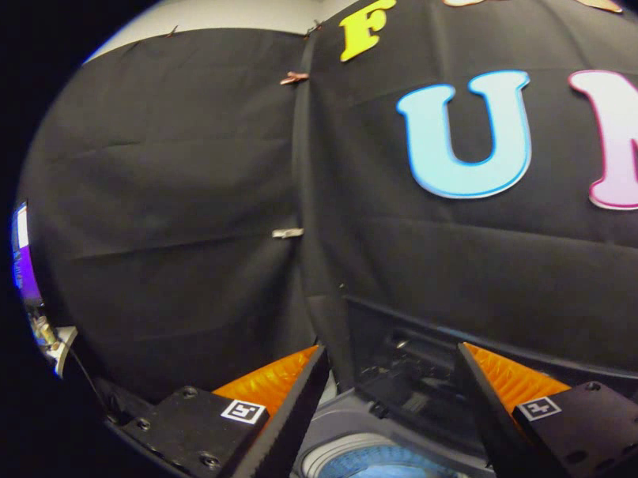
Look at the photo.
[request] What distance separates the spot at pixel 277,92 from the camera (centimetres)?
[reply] 90.0cm.
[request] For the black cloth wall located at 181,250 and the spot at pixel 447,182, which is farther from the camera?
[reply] Probably the black cloth wall located at 181,250.
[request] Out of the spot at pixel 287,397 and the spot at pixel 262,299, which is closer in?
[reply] The spot at pixel 287,397, by the look of it.
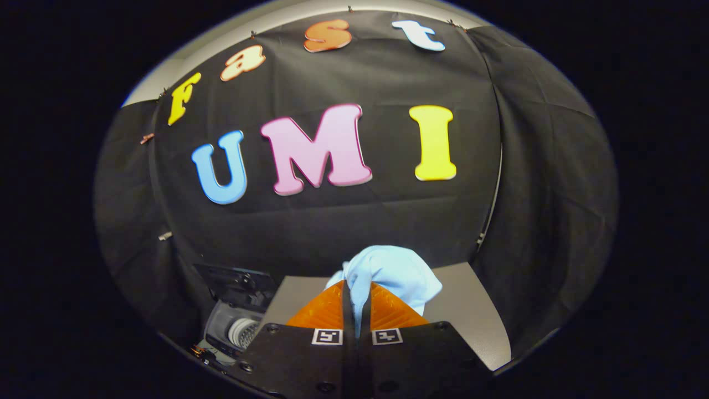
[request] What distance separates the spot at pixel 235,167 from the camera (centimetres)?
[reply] 56.2cm.
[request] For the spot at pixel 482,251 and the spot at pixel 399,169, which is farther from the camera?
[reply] Probably the spot at pixel 482,251.
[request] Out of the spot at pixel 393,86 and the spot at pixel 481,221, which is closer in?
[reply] The spot at pixel 393,86, by the look of it.
